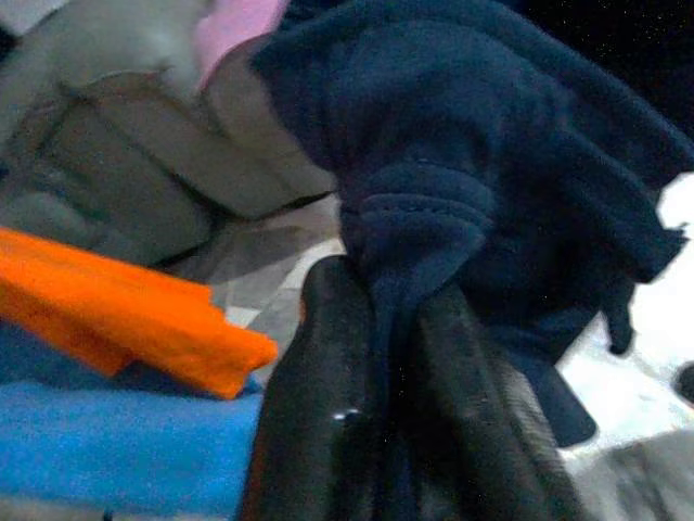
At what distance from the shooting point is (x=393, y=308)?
0.070 meters

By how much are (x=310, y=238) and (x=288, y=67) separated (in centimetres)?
94.3

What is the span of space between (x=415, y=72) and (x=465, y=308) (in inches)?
1.60

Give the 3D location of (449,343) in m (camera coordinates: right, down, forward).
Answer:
(0.015, 0.012, 0.063)

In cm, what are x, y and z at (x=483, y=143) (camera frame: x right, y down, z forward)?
(2.3, -2.1, 7.6)

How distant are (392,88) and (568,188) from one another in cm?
4.7

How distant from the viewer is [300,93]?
0.088 meters

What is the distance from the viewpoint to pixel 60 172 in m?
0.868

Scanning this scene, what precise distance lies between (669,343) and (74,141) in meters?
1.100

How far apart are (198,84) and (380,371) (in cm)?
80.8

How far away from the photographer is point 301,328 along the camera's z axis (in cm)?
6.9

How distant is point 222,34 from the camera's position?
754mm

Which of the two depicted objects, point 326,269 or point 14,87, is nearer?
point 326,269

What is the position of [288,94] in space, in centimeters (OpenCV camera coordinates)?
(-1.2, -3.4, 9.0)

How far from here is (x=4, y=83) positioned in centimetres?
81.1

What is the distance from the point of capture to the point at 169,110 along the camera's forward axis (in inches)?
31.18

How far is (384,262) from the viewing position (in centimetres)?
7.3

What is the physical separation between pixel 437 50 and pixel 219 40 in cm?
78.7

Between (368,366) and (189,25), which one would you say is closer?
(368,366)

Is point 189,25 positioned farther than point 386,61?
Yes

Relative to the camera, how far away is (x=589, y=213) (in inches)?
3.83

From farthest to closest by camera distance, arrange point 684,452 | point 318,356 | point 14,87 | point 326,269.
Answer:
point 14,87, point 684,452, point 326,269, point 318,356

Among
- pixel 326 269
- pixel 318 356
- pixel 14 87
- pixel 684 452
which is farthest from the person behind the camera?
pixel 14 87
